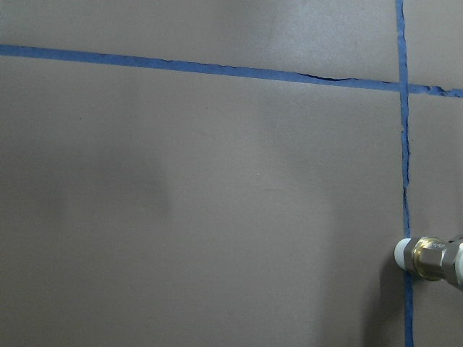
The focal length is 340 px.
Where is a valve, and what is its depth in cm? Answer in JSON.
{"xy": [432, 259], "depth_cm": 28.4}
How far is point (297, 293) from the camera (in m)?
0.315
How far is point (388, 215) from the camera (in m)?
0.337
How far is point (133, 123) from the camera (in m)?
0.308
